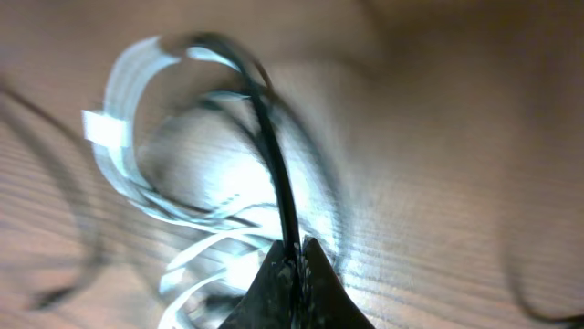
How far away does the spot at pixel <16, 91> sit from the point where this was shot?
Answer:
around 7.4 in
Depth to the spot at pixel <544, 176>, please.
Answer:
around 5.7 in
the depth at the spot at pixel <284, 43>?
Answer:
around 6.0 in
